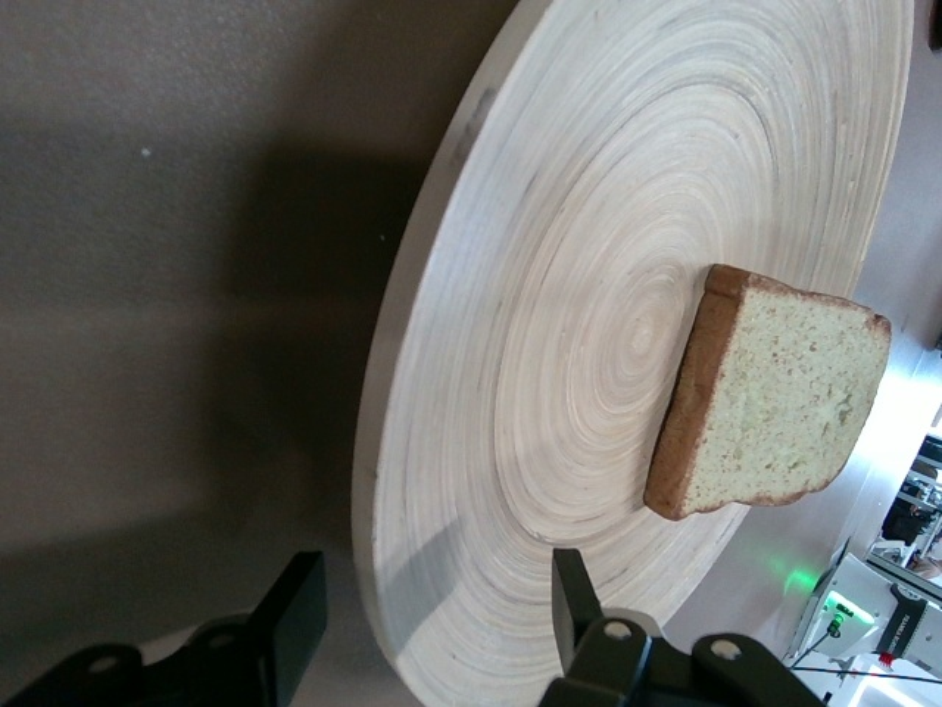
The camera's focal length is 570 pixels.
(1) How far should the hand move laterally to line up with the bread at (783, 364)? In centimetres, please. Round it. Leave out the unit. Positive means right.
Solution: 15
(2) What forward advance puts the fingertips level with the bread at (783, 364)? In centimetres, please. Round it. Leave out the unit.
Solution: 10
